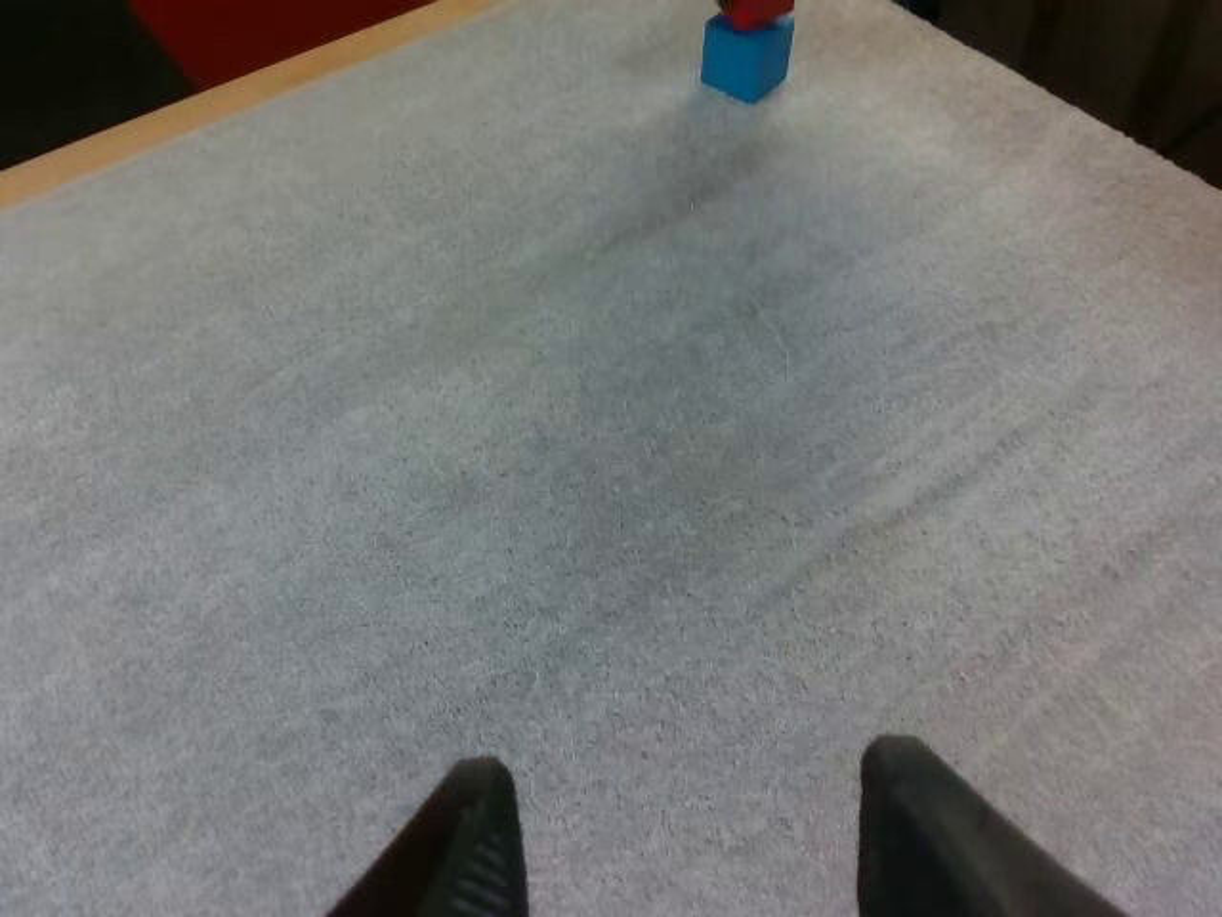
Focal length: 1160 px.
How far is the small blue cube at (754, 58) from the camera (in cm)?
71.3
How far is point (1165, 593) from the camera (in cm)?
49.9
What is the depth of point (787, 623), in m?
0.48
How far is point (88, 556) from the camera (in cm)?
49.7
